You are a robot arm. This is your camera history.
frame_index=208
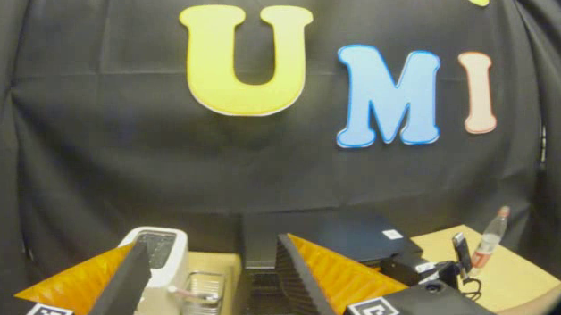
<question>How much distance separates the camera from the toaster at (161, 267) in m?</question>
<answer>~0.446 meters.</answer>
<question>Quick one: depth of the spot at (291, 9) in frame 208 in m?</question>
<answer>~0.707 meters.</answer>
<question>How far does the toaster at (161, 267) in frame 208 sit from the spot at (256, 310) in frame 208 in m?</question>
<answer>~0.224 meters.</answer>
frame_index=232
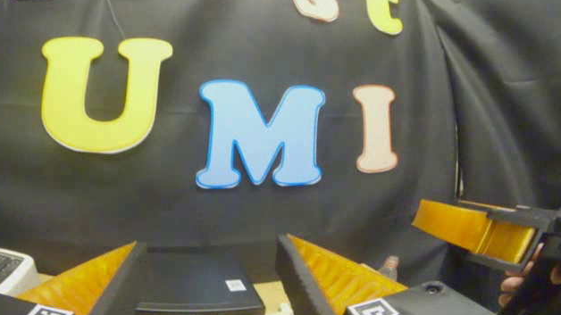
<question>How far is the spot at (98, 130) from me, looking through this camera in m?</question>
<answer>~0.589 meters.</answer>
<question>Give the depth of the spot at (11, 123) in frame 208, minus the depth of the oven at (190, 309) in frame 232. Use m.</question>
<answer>0.131 meters.</answer>
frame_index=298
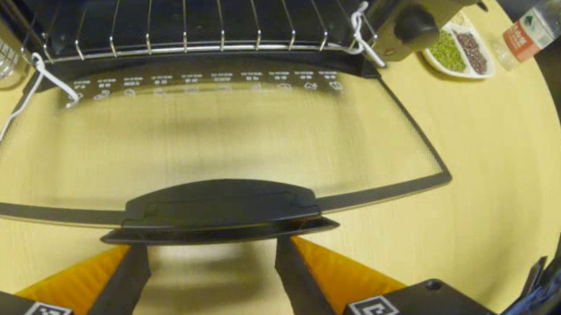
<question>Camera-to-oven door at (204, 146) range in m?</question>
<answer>~0.210 meters.</answer>
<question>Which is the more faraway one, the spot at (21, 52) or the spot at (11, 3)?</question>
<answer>The spot at (21, 52).</answer>
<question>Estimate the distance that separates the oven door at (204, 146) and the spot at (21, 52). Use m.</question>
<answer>~0.168 meters.</answer>
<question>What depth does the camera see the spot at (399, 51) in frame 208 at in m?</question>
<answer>~0.794 meters.</answer>
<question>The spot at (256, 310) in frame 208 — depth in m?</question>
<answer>~0.514 meters.</answer>
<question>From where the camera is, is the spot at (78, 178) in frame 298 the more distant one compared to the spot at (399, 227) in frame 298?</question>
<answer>No.</answer>
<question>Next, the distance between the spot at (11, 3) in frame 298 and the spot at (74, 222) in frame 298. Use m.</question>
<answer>~0.182 meters.</answer>
